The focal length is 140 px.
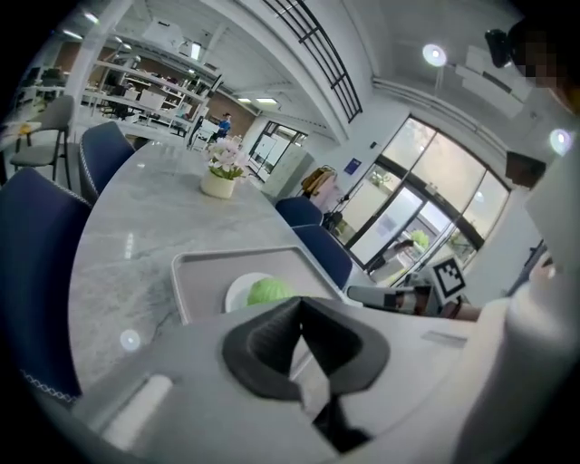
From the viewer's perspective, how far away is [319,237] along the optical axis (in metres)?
0.650

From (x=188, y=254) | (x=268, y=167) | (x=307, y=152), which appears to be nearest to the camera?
(x=188, y=254)

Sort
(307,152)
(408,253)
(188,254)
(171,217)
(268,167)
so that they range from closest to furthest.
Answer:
(188,254) < (171,217) < (408,253) < (307,152) < (268,167)

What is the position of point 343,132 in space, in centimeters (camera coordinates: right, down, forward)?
(137.2, -283.9, 332.5)

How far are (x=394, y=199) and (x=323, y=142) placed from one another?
2.730 metres

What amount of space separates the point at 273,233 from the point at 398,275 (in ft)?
12.454

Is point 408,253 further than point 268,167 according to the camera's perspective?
No

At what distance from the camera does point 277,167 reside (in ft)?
13.757

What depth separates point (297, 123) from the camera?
4.269m

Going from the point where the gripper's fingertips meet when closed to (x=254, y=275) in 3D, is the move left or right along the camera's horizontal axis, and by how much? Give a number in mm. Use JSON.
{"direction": "left", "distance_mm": 99}

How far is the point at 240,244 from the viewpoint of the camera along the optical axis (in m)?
0.362

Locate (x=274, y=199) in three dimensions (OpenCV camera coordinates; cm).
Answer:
(-66.4, -93.9, 401.6)

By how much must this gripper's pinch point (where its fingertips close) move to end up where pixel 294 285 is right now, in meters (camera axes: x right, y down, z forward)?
(-0.014, 0.094, 0.240)

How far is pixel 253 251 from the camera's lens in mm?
337

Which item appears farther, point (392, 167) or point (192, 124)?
point (392, 167)

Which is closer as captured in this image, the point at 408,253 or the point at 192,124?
the point at 192,124

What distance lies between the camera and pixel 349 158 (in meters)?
3.488

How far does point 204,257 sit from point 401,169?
4365 millimetres

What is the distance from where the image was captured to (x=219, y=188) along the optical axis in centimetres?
44.4

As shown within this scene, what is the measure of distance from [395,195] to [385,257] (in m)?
1.653

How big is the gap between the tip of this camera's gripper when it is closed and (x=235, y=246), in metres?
0.289

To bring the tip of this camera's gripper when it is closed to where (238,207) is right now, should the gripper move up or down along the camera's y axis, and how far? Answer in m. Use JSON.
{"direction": "up", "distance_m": 0.148}

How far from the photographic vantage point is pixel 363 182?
345.6 centimetres

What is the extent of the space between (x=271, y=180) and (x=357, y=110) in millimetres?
3544

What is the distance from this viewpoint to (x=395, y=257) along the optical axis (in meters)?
3.001

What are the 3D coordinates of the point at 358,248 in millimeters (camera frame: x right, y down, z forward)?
(1711, 492, 3556)

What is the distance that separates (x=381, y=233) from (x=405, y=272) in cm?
118.5
